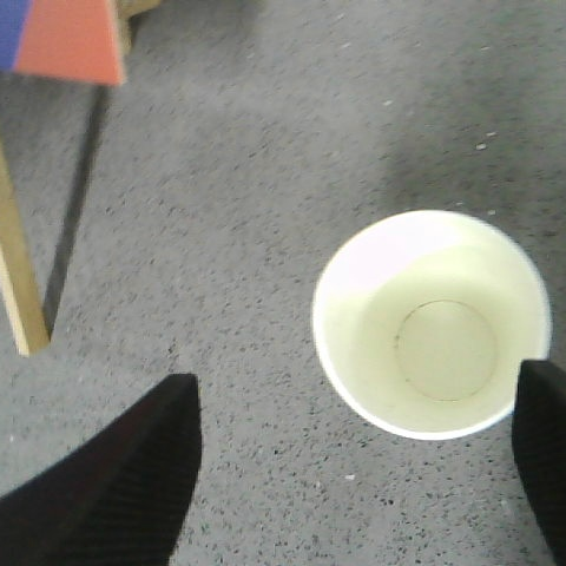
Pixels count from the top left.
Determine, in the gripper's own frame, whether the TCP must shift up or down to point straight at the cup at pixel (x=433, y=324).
down

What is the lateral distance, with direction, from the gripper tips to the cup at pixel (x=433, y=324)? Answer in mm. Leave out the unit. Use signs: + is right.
49

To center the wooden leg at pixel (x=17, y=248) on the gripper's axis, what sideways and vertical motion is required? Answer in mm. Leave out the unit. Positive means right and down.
-197, 50

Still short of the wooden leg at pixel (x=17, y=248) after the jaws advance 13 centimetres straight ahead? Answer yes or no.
Yes.

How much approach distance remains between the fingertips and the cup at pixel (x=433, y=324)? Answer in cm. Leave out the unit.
20.2

